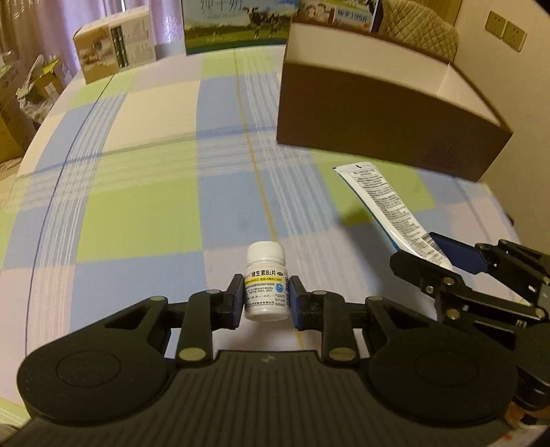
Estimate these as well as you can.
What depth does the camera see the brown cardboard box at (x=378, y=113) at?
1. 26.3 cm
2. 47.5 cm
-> 1
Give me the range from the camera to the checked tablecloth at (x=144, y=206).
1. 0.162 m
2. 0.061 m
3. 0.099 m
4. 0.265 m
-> 4
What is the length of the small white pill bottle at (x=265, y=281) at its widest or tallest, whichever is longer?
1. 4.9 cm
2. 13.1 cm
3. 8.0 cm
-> 1
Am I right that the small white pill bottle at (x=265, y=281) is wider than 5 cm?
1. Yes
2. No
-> 2
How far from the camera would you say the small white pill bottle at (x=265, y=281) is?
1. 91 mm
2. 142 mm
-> 2
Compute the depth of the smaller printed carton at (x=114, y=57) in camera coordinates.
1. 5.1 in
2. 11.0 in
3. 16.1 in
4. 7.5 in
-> 3
